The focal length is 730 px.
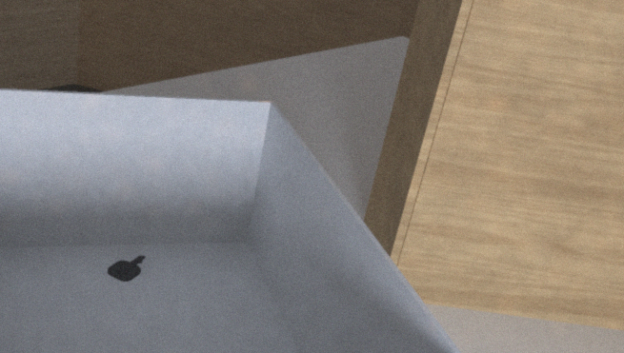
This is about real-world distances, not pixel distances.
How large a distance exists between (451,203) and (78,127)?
0.365 meters

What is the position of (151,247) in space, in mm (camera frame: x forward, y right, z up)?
(765, -169, -75)

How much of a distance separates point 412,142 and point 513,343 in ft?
0.743

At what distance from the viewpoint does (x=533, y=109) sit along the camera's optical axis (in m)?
0.682

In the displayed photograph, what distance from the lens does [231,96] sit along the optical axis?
1214mm

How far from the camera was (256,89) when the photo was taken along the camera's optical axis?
1.265m

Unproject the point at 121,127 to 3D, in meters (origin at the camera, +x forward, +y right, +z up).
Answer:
(0.698, -0.183, 0.047)

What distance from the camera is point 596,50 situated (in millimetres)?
660

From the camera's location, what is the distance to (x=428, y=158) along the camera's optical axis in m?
0.701

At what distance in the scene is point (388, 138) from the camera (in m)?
0.845

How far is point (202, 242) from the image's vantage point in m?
0.791

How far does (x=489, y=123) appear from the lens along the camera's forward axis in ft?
2.251

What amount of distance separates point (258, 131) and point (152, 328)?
22.6 cm

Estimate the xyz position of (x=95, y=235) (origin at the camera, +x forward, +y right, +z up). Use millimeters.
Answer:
(743, -222, -61)

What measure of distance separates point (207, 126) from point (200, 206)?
0.093 meters

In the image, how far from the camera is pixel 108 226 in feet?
2.439
